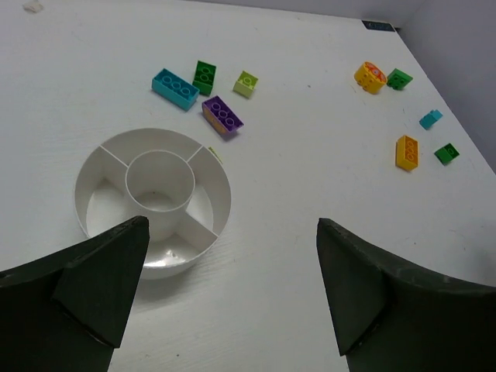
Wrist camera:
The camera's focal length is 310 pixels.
Suppose the green lego @ column 398, row 79 got nudged directly toward the purple lego @ column 219, row 115. Would it move to the left or right in the image?

Left

To narrow the gap between the purple lego @ column 219, row 115 and the green lego @ column 398, row 79 by nudging only the green lego @ column 398, row 79, which side of the green lego @ column 398, row 79 do you touch, right or left, in the camera's view?

Right

If the camera faces along -z, as in OpenGL, which would have the larger z coordinate, the green lego @ column 398, row 79 or the purple lego @ column 219, row 115?

The purple lego

